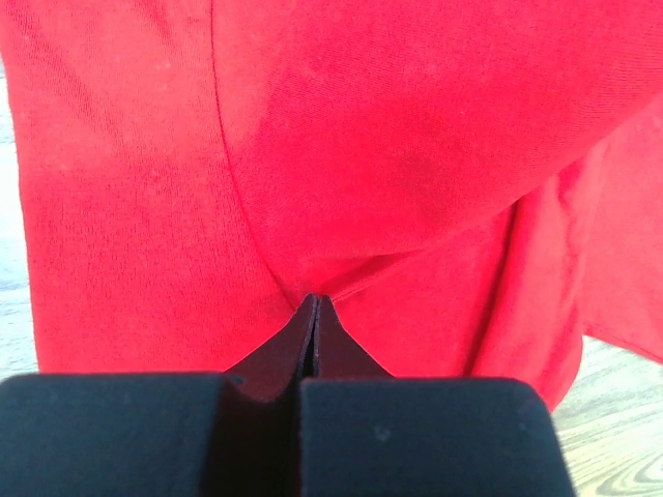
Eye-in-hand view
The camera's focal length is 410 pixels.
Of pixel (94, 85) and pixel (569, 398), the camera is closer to pixel (94, 85).
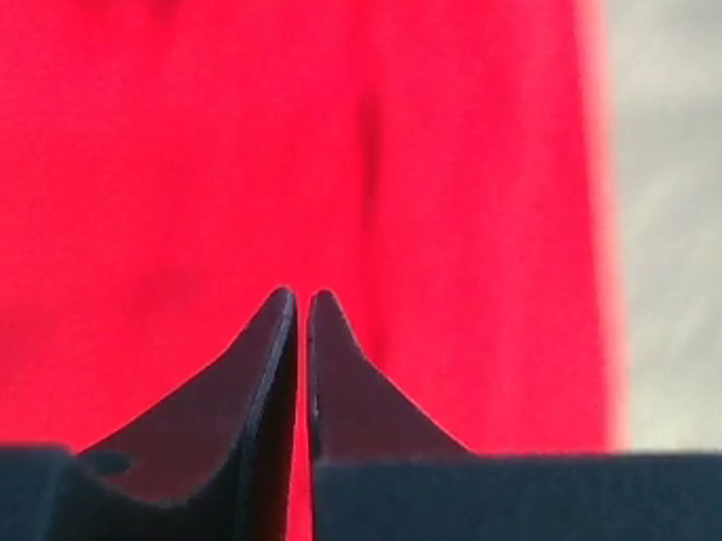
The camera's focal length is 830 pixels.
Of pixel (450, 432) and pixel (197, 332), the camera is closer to pixel (197, 332).
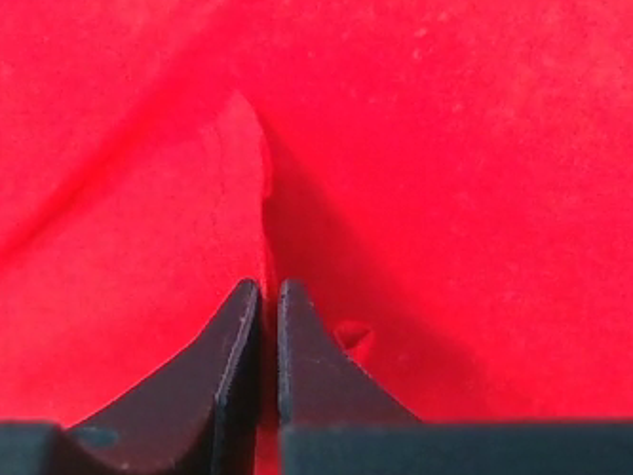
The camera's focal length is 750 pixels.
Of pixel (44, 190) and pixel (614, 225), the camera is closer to pixel (614, 225).
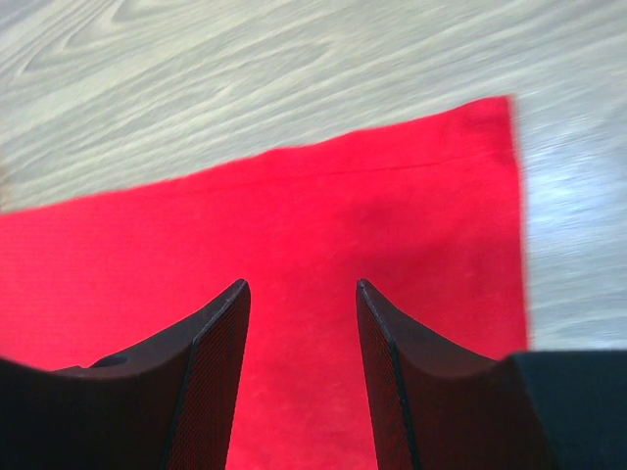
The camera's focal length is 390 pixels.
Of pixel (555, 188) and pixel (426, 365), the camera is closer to pixel (426, 365).
